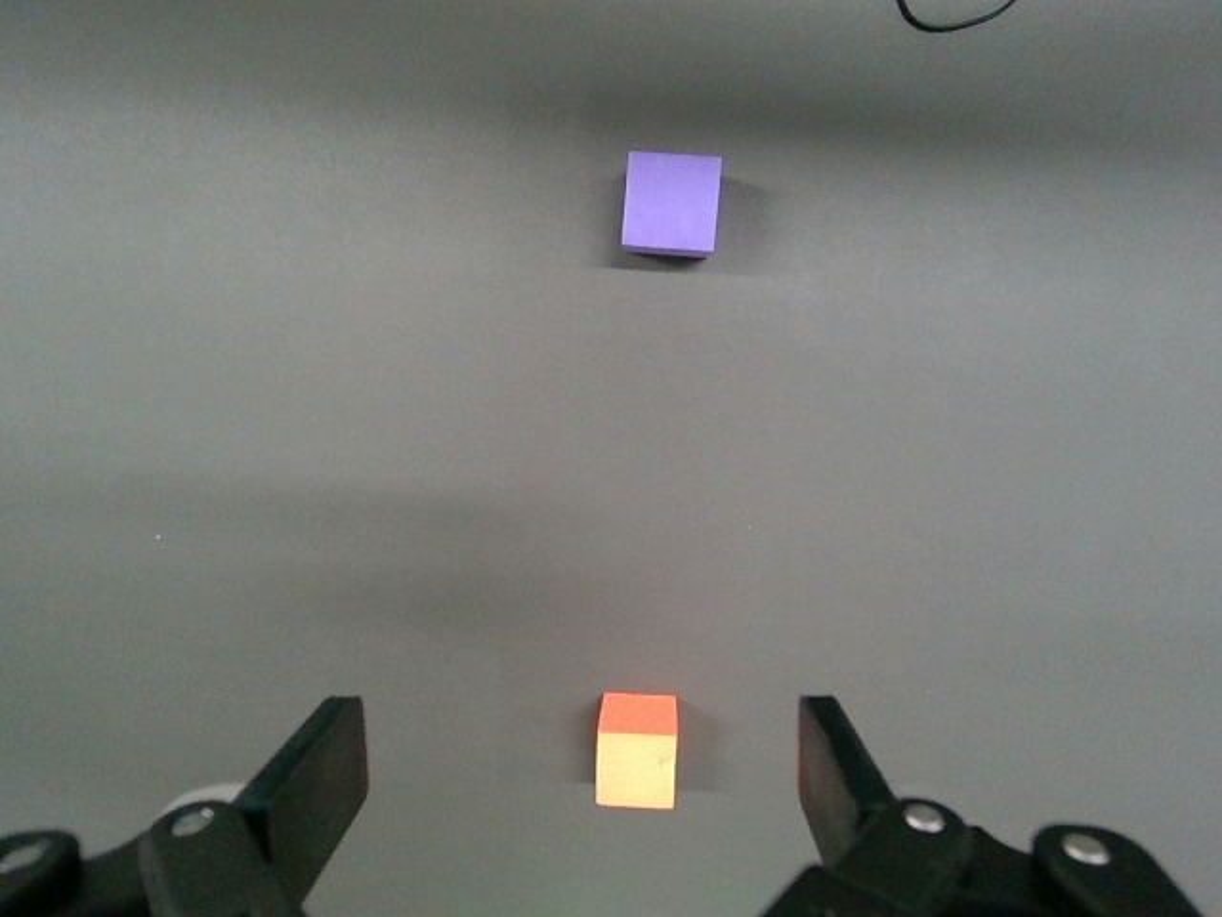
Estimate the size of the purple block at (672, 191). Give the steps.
Physical size ≈ 6.4 cm
Edges: (667, 255), (675, 154)
Apparent size = √((675 − 667)² + (255 − 154)²) = 101 px
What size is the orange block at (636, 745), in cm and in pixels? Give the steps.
Physical size ≈ 8.4 cm
Edges: (634, 806), (639, 693)
Apparent size = √((639 − 634)² + (806 − 693)²) = 113 px
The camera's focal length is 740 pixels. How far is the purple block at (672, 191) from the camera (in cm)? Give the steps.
Depth = focal length × physical size / apparent size = 740 × 6.4 / 101 = 46.9 cm
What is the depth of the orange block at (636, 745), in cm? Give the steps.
Depth = focal length × physical size / apparent size = 740 × 8.4 / 113 = 55.0 cm
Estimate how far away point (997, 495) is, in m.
0.57
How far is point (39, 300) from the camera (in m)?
0.58
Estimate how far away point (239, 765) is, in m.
0.65
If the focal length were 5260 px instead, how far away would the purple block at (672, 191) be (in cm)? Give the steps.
Depth = focal length × physical size / apparent size = 5260 × 6.4 / 101 = 333.3 cm
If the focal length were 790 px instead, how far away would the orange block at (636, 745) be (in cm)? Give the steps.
Depth = focal length × physical size / apparent size = 790 × 8.4 / 113 = 58.7 cm
